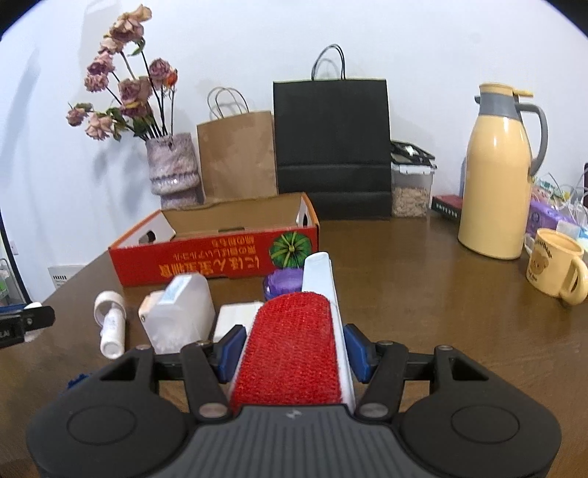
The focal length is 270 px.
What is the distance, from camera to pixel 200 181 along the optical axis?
0.69 meters

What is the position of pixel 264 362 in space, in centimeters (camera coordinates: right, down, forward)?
(-1.2, 3.7, 10.1)

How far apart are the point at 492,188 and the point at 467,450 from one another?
18.23 inches

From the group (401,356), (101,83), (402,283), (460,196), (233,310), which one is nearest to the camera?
(401,356)

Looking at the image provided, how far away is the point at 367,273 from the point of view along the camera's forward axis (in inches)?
15.13

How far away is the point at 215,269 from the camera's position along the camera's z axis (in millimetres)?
384

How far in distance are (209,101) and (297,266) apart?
547 mm

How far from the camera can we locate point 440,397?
56 millimetres

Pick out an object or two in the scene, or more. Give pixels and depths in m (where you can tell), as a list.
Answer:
- red box [221,257]: 0.375 m
- yellow thermos [496,173]: 0.339 m
- swab tub [180,313]: 0.216 m
- lint brush [294,346]: 0.109 m
- bear mug [555,265]

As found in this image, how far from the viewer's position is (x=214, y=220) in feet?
1.90

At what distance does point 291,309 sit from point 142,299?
1.028 ft

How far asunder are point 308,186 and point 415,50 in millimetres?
493

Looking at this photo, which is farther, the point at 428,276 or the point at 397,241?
the point at 397,241

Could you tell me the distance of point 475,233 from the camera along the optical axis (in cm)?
40.8

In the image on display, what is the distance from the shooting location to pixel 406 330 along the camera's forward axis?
26.7cm

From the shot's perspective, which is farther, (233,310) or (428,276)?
(428,276)

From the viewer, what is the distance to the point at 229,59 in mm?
553

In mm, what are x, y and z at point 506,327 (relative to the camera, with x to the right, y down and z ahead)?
(245, 72, 242)
